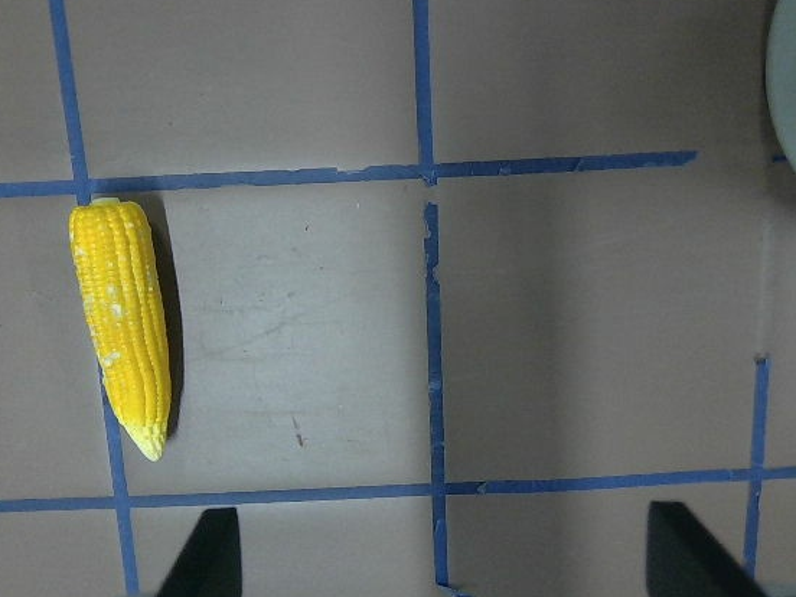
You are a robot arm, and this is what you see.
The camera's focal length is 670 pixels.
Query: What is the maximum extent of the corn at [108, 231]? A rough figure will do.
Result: About 0.18 metres
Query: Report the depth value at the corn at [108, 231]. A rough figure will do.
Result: About 0.42 metres
